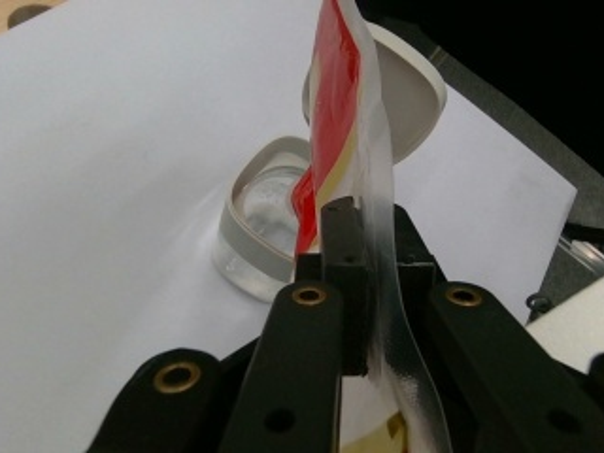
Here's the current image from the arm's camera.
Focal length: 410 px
Taking depth into account, the surface at (119, 363) and the surface at (265, 435) are 26 cm apart.
The Euclidean distance from the surface at (19, 74) to the surface at (42, 257) measures 16 cm.
The distance between the lens and the surface at (265, 435) is 5 cm.
Of the surface at (19, 74) and the surface at (119, 363), the more remote from the camera is the surface at (19, 74).
In camera coordinates, the surface at (508, 268) has a depth of 38 cm.
